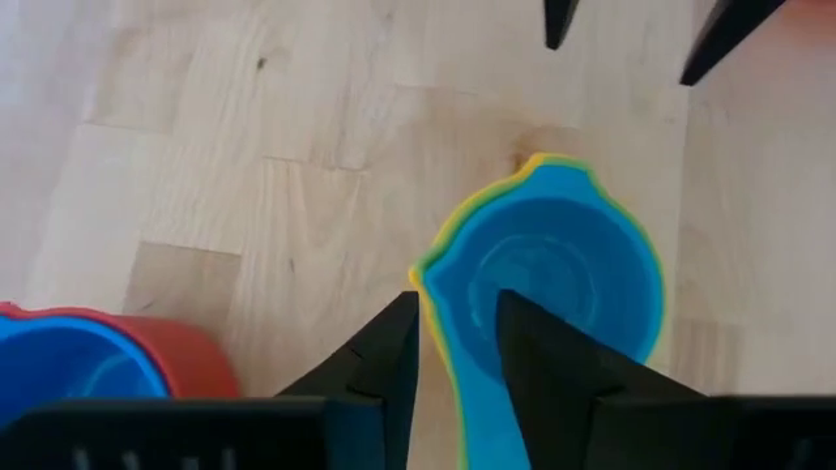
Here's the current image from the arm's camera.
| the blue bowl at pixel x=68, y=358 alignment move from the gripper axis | left by 13.8 centimetres / down by 3.7 centimetres |
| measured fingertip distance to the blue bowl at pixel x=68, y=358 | 14.6 centimetres |
